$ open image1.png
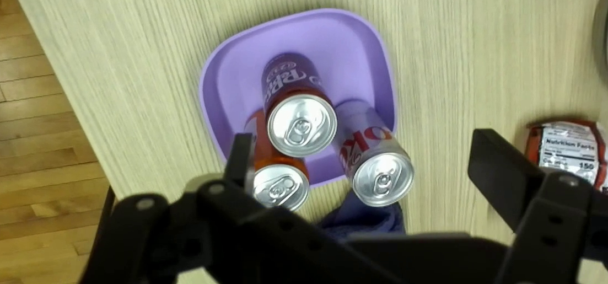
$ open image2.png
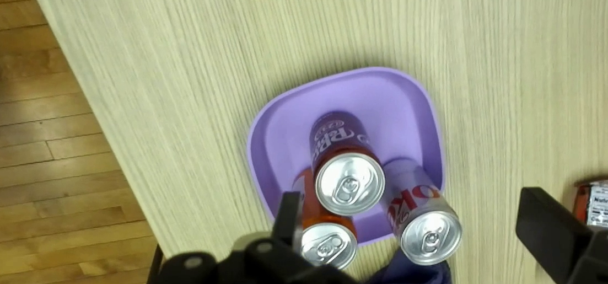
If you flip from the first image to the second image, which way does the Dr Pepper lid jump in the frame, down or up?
down
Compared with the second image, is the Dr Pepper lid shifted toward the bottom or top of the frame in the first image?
top
